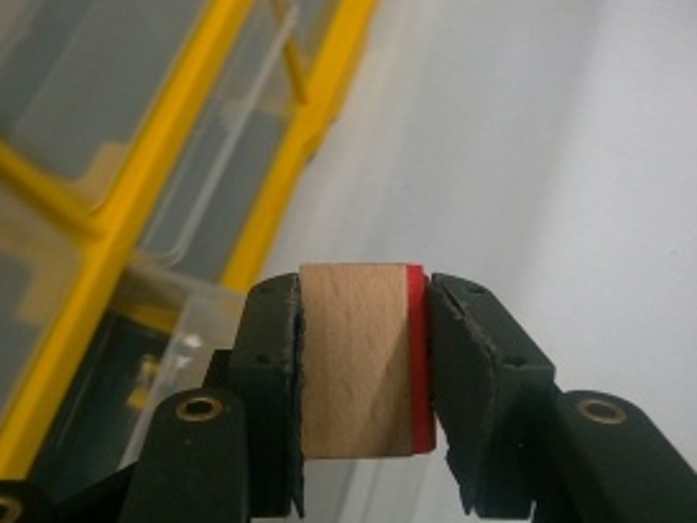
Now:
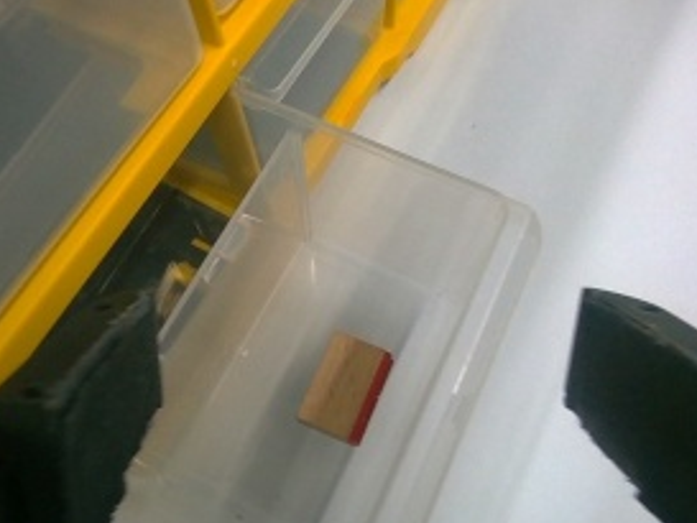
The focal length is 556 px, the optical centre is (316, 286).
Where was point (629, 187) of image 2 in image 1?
[569, 226]
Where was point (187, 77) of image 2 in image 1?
[74, 280]
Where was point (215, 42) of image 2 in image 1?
[95, 237]
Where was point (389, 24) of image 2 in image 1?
[303, 101]
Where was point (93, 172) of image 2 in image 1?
out of view
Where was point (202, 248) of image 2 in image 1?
[152, 370]
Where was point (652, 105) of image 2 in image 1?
[582, 133]
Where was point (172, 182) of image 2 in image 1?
[114, 308]
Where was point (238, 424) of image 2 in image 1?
out of view
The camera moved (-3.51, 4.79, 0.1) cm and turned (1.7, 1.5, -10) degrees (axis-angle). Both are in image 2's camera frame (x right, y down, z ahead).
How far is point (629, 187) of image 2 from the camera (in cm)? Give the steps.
Match in image 1: (569, 226)
Lens distortion: small
With the camera's turn undone = (569, 226) rotated by (-1.7, -1.5, 10) degrees = (556, 286)
Disparity in y = 286 - 187 = 99 px
Pixels from centre = 286 - 286 = 0 px
Depth = (focal length * move down - pixels from centre * move ahead) / disparity = (556 * 4.79 - 0 * 0.1) / 99 = (2663.24 - 0) / 99 = 2663.24 / 99 = 26.9 cm
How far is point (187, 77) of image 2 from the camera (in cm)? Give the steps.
Match in image 1: (74, 280)
Lens distortion: small
With the camera's turn undone = (74, 280) rotated by (-1.7, -1.5, 10) degrees = (60, 253)
Disparity in y = 253 - 77 = 176 px
Pixels from centre = 253 - 286 = -33 px
Depth = (focal length * move down - pixels from centre * move ahead) / disparity = (556 * 4.79 - (-33) * 0.1) / 176 = (2663.24 - (-3.3)) / 176 = 2666.54 / 176 = 15.2 cm
